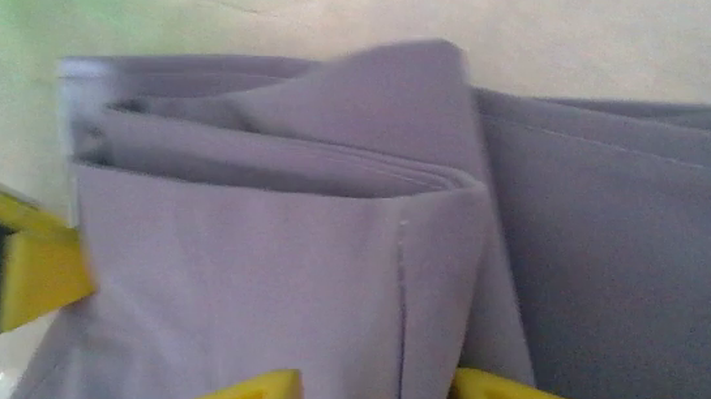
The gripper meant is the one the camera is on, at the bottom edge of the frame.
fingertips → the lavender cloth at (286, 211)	5 centimeters.
